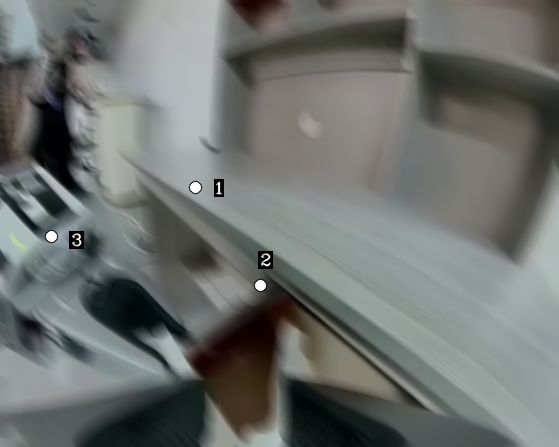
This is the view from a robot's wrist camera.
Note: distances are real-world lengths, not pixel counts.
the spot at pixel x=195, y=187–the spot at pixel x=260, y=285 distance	14.6 centimeters
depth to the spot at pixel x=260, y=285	23.6 centimeters
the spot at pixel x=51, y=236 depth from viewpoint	11.2 centimeters
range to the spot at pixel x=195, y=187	26.8 centimeters
